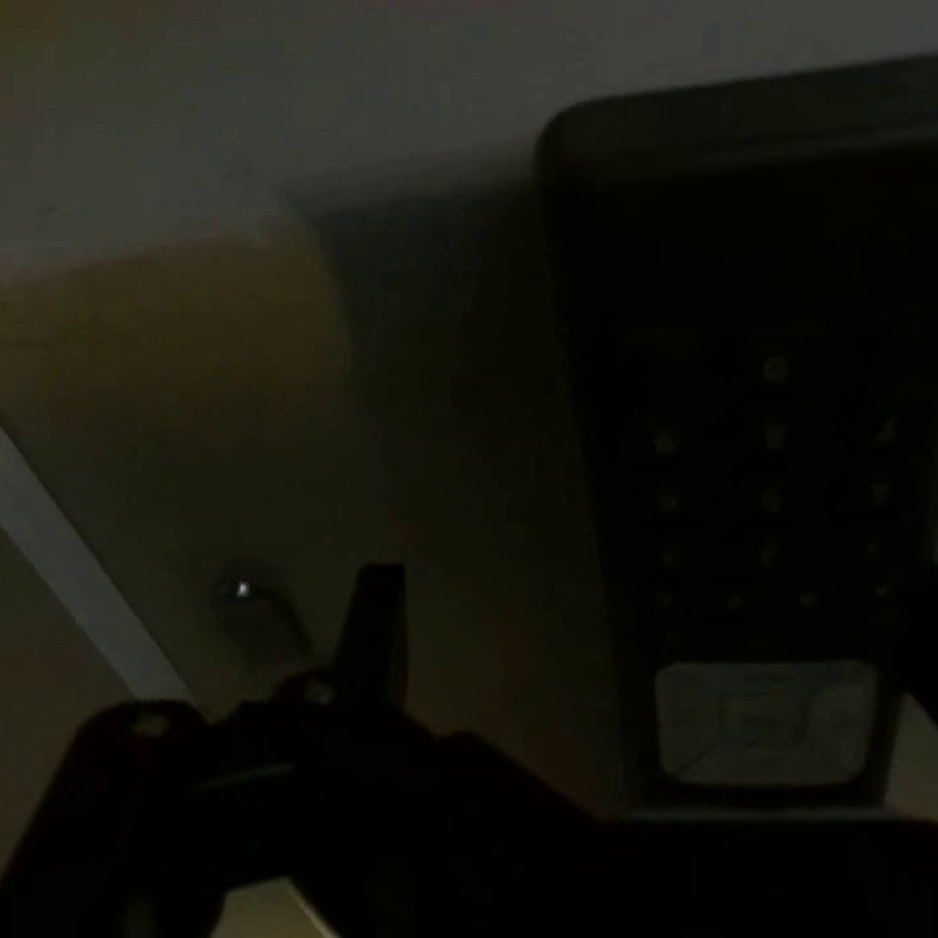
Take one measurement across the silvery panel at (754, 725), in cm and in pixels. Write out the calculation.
Actual span: about 3.5 cm
Opposite edges: (657, 726), (874, 724)
Span in the image = sqrt((874 - 657)^2 + (726 - 724)^2) = 217 px
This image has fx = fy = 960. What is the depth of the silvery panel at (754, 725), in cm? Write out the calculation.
Distance = focal length * actual span / span in the image = 960 * 3.5 / 217 = 15.5 cm
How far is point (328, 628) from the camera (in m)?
0.188
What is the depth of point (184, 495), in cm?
16.7
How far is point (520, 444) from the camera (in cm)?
15.2
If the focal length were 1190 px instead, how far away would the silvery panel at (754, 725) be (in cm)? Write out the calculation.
Distance = focal length * actual span / span in the image = 1190 * 3.5 / 217 = 19.2 cm
